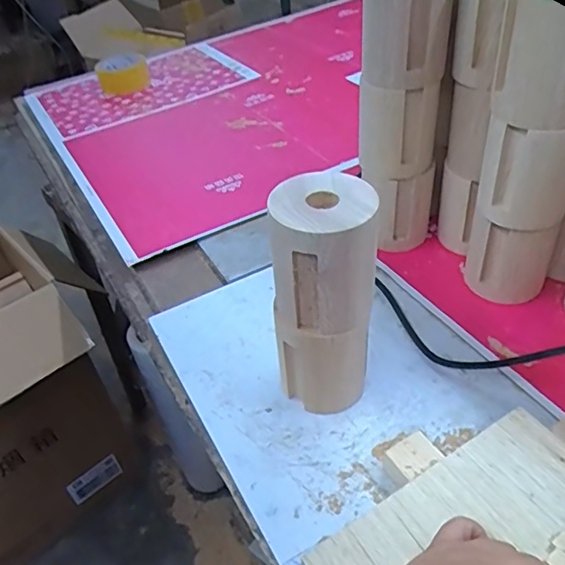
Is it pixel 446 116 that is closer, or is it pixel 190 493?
pixel 446 116

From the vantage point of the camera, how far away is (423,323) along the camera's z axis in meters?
0.56

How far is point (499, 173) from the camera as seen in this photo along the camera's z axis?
0.48 metres

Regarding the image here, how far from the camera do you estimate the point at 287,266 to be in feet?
1.31

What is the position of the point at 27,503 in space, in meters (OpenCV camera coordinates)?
(-0.480, 0.416, 1.024)

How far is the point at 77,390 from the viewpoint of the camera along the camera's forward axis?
966 millimetres

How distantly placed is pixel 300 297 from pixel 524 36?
263mm

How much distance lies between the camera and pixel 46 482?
1.03m

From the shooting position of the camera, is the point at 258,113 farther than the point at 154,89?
No

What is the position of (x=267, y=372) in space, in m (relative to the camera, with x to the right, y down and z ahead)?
(-0.015, 0.086, 0.525)

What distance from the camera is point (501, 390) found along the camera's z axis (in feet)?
1.61

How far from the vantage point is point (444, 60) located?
0.53 m

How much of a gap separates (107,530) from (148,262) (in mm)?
726

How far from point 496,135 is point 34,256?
0.91m

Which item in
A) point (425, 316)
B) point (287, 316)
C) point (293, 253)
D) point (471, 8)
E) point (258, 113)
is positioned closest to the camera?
point (293, 253)

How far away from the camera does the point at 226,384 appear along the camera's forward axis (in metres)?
0.52

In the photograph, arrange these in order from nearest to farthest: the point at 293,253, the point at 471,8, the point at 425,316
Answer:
the point at 293,253 → the point at 471,8 → the point at 425,316

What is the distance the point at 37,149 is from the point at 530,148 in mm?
1057

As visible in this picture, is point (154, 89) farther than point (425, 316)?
Yes

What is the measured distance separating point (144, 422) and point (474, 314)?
95.5 centimetres

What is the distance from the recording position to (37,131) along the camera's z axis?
1.21m

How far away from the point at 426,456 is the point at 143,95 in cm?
97.7

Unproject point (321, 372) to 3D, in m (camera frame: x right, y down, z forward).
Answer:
(0.032, 0.074, 0.454)
